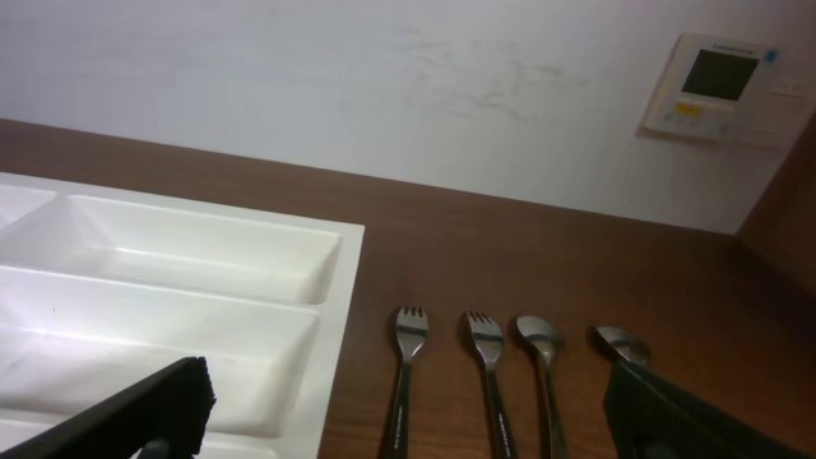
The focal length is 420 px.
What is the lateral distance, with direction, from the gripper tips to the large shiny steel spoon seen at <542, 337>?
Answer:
I'd say 4.7 inches to the right.
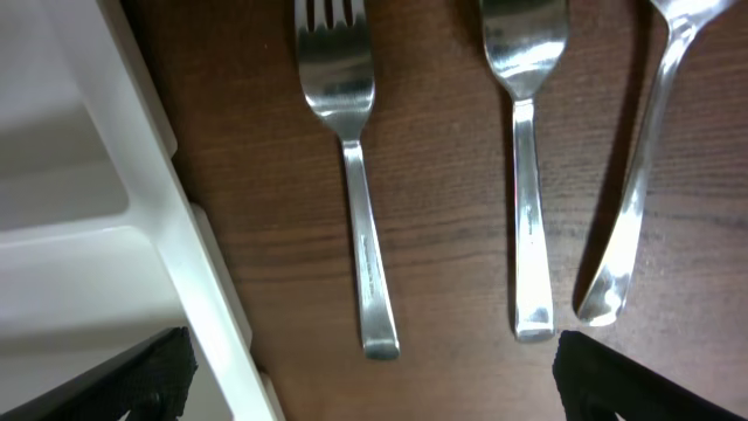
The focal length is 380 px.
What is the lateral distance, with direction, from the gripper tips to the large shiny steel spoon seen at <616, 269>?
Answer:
I'd say 4.2 inches to the right.
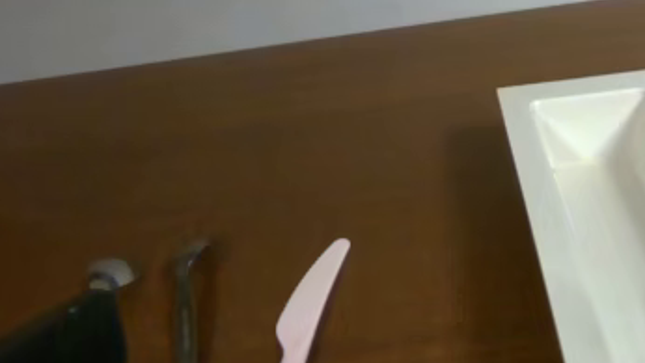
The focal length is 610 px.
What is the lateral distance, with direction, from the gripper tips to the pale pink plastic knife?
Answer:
I'd say 2.2 inches to the left.
